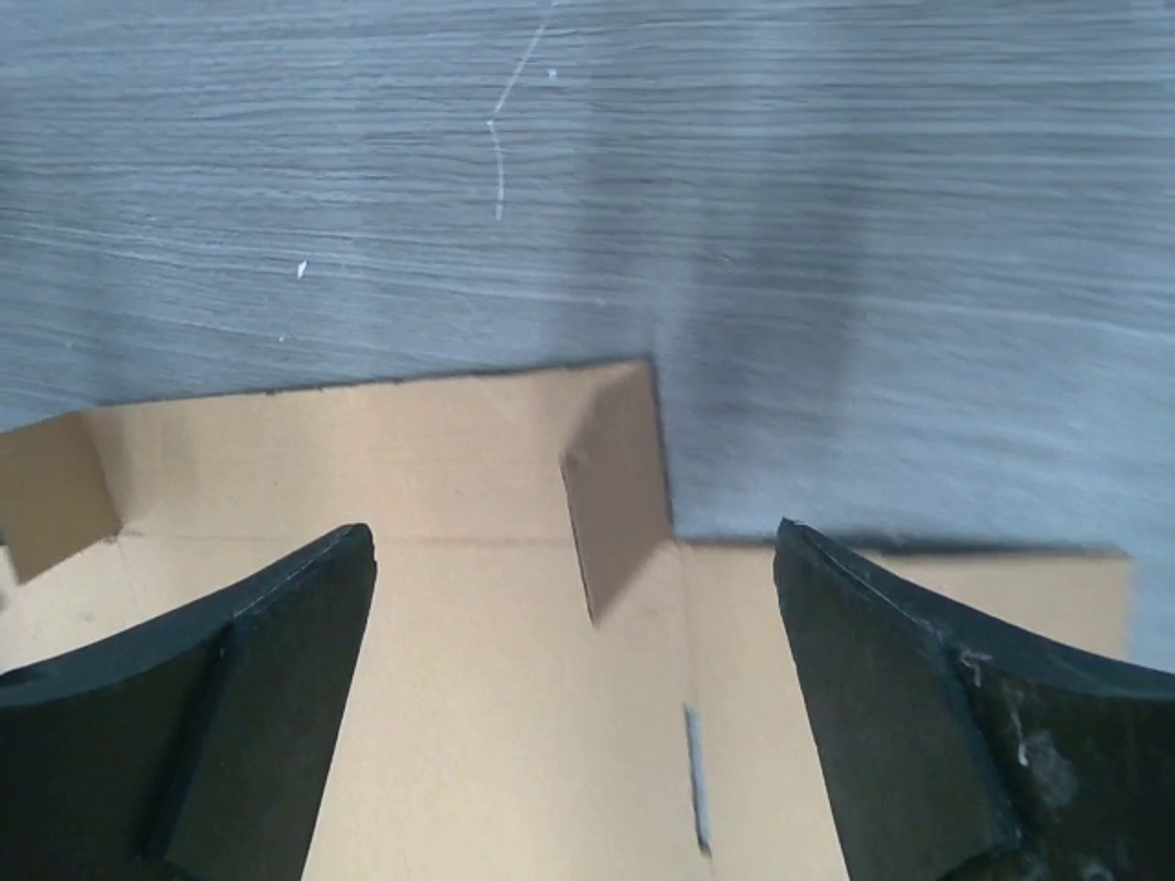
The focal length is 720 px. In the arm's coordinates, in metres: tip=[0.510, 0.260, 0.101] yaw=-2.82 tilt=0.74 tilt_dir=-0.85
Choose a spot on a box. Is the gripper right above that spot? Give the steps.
Box: pixel (544, 643)
Spot straight below the gripper: (658, 455)
Error right in the image: about -0.043 m
Error up in the image: about -0.074 m
Image right, in the arm's axes = (cos(yaw), sin(yaw)) = (cos(-2.82), sin(-2.82)) = (-0.949, -0.316)
Image up, in the arm's axes = (-sin(yaw), cos(yaw)) = (0.316, -0.949)
Move = error right * image right + error up * image up = -0.043 * (-0.949, -0.316) + (-0.074) * (0.316, -0.949) = (0.017, 0.084) m
Target = tip + move = (0.510, 0.260) + (0.017, 0.084) = (0.527, 0.344) m
Distance to move = sqrt(0.017^2 + 0.084^2) = 0.086 m
Lined up (within 0.02 m)? 0.086 >= 0.02, so no
